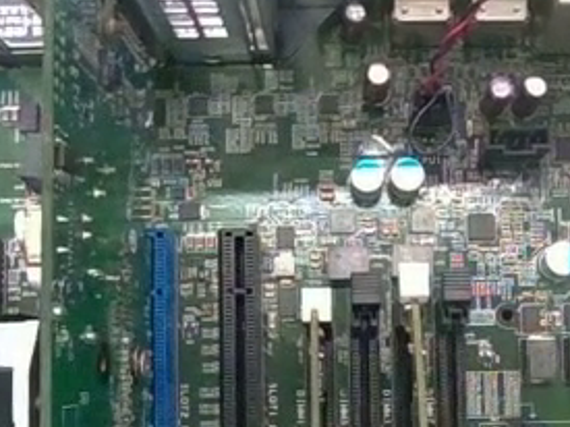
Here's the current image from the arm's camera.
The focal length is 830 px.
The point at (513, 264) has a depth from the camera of 0.194 m.
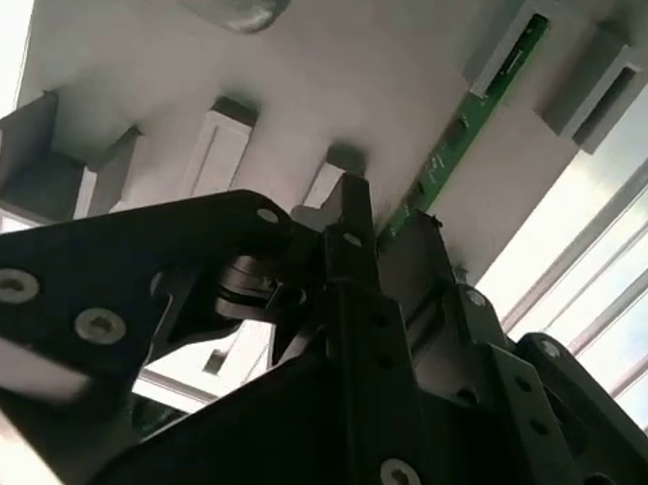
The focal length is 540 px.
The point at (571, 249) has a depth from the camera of 0.239 m.
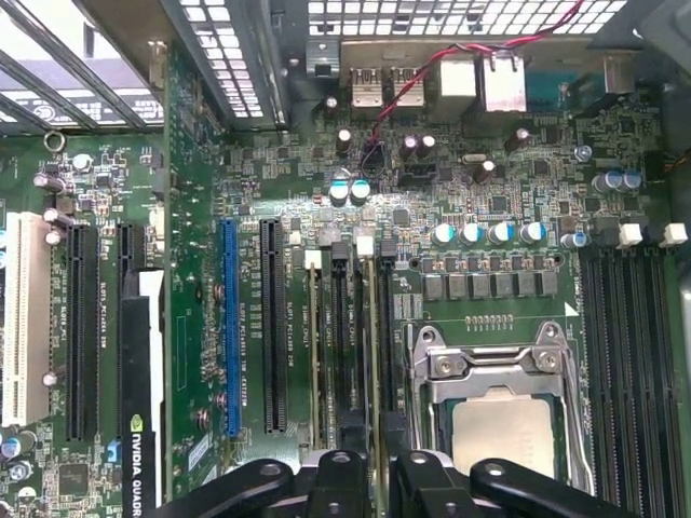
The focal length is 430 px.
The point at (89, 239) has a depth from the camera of 0.182 m.
